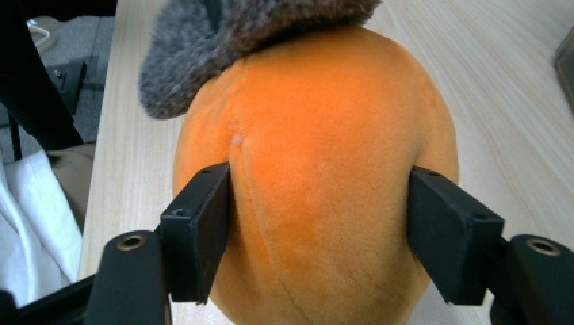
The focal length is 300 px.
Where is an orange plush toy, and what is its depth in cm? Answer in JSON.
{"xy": [320, 111], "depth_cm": 8.2}
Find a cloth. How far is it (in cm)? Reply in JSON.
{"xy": [41, 236], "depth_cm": 24.5}
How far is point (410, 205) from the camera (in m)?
0.085
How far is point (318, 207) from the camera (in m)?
0.076
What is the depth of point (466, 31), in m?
0.263
